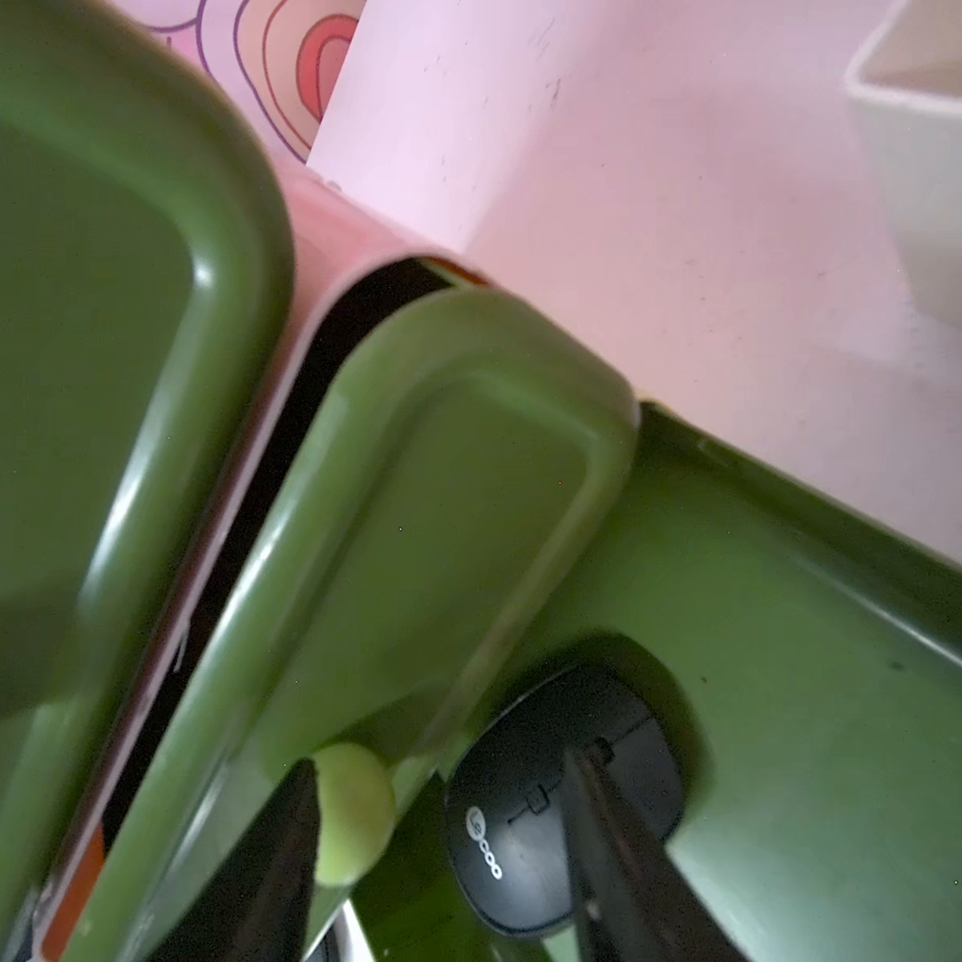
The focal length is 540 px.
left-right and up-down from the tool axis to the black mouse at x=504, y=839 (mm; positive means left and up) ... [-16, -84]
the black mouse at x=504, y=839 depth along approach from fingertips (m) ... 0.043
